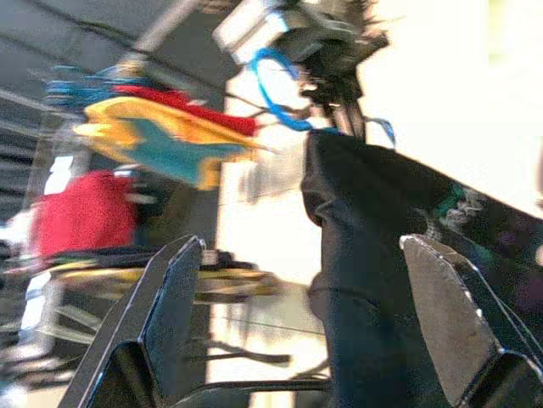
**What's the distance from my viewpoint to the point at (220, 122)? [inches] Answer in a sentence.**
Looking through the camera, the point at (220, 122) is about 42.3 in away.

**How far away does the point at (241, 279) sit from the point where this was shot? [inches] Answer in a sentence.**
The z-distance from the camera to the point at (241, 279) is 38.7 in.

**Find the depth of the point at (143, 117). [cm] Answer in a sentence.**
The point at (143, 117) has a depth from the camera of 100.1 cm.

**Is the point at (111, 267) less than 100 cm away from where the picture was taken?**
yes

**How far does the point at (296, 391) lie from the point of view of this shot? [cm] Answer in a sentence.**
The distance from the camera to the point at (296, 391) is 81.7 cm.

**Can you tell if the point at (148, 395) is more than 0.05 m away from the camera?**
yes

